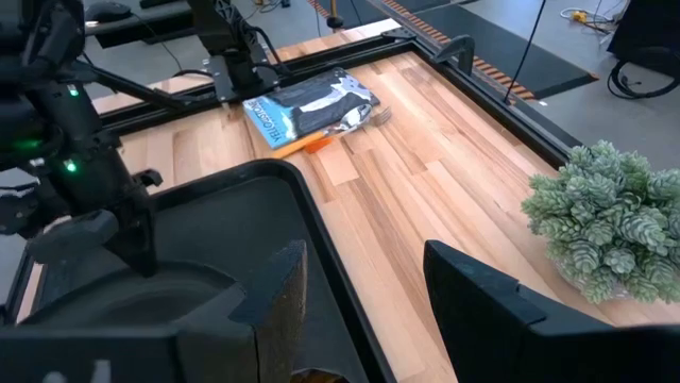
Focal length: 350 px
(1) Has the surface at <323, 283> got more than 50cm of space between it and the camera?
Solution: no
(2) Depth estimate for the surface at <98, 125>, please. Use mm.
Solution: 320mm
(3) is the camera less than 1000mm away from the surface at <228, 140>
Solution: yes
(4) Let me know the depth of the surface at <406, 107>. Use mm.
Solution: 633mm
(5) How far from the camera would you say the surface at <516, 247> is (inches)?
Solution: 16.4in
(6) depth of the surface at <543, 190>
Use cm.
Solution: 33.4cm
